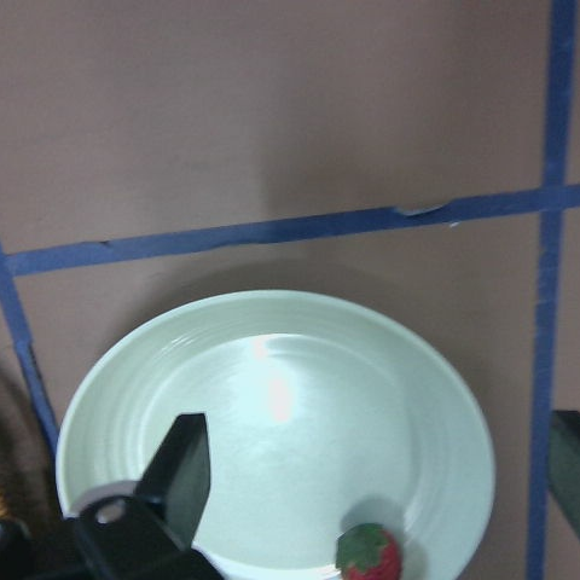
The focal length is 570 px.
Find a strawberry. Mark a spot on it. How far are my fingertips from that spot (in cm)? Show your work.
Where the fingertips would meet: pixel (376, 425), depth ≈ 15.9 cm
Strawberry: pixel (367, 550), depth ≈ 26.6 cm
Forward = object depth − fingertip depth = 26.6 − 15.9 = 10.7 cm
Right of the fingertips ≈ 0.4 cm
Down from the fingertips ≈ 8.5 cm
Total distance = √(forward² + right² + down²) = √(10.7² + 0.4² + 8.5²) = 13.7 cm
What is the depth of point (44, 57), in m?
0.213
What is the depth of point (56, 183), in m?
0.230
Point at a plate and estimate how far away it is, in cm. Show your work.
Pixel: (343, 423)
Opposite edges: (61, 435), (488, 435)
Size in the image = 488 − 61 = 427 px
Actual size ≈ 18.3 cm
Distance from the camera = focal length × actual size ÷ size in the image = 570 × 18.3 ÷ 427 = 24.4 cm
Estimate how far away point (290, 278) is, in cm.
24.4
